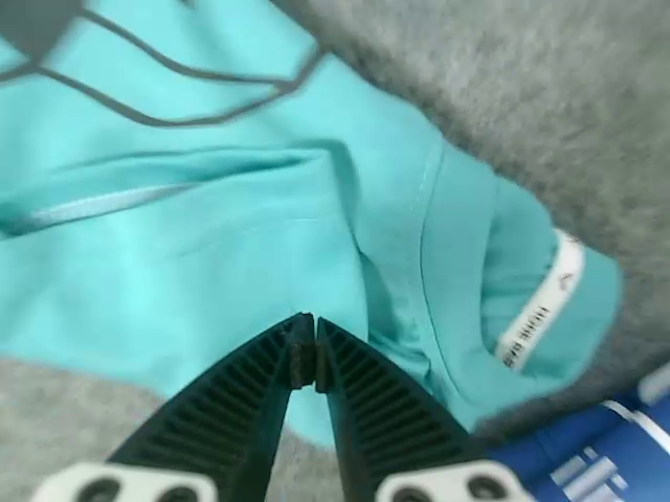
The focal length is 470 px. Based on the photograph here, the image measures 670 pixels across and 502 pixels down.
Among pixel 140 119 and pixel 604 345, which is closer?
pixel 140 119

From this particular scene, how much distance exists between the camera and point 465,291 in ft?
0.467

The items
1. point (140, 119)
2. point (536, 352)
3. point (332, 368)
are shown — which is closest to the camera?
point (332, 368)

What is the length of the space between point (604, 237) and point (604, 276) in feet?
0.059

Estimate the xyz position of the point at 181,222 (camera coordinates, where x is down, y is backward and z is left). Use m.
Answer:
(-0.008, -0.135, 0.047)

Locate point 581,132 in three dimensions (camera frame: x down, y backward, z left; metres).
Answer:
(-0.037, -0.146, -0.073)

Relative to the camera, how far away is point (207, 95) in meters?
0.128

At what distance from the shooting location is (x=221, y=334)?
0.145 meters

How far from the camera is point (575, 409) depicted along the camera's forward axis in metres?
0.187

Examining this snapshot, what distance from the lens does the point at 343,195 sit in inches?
5.32

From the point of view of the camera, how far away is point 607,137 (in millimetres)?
146

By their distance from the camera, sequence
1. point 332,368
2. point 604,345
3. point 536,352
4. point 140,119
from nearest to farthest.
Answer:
point 332,368
point 140,119
point 536,352
point 604,345

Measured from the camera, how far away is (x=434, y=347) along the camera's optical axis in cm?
14.8

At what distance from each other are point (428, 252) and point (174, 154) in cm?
7.7

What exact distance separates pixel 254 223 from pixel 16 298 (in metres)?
0.077

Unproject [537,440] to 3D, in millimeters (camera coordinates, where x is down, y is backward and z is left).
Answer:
(71, -177, -72)

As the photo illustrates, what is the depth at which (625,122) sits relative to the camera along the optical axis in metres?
0.145

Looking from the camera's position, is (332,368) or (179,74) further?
(179,74)

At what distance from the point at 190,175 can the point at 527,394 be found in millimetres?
124

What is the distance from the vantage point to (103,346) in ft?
0.490

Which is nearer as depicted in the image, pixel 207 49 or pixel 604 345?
pixel 207 49

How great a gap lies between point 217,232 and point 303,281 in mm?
29
